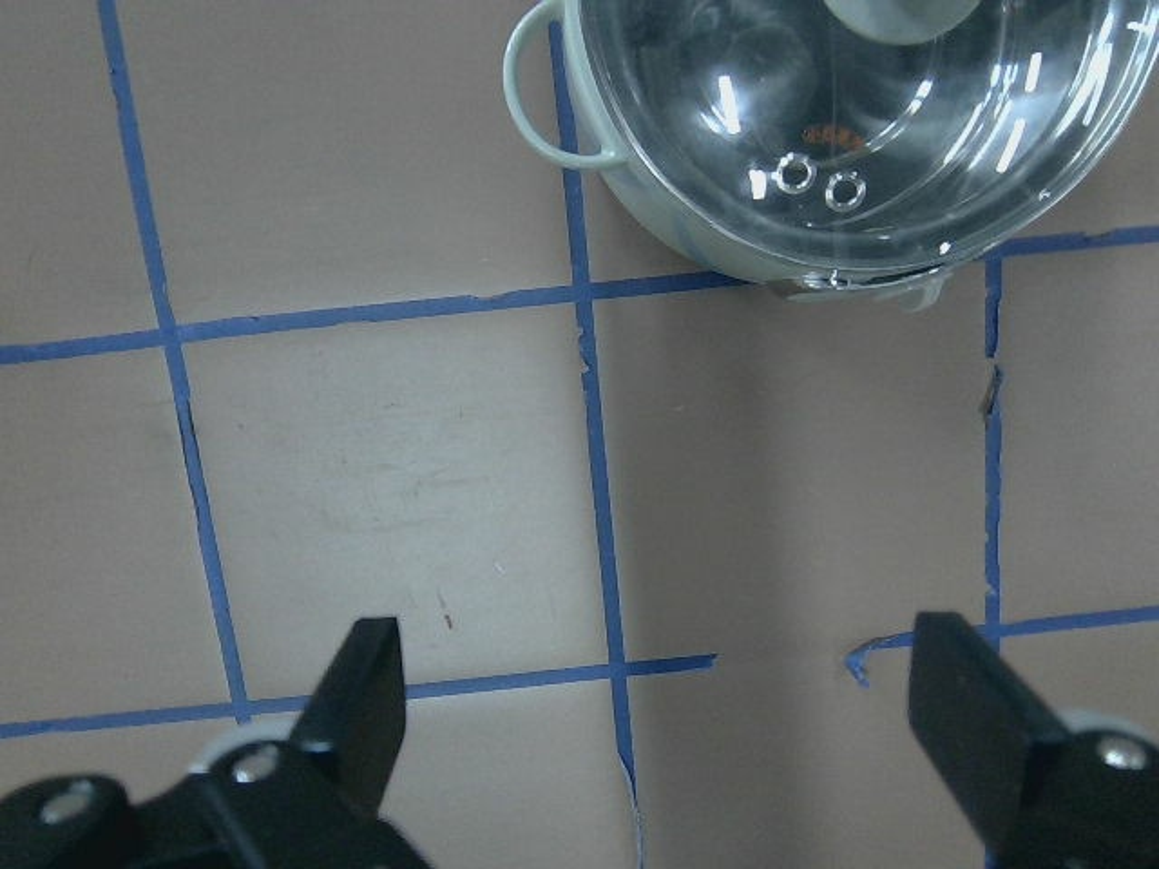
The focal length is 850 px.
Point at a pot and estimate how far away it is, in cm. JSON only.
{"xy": [842, 149], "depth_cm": 43.5}
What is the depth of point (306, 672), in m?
0.534
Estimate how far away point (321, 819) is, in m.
0.087
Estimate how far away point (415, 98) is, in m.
0.468
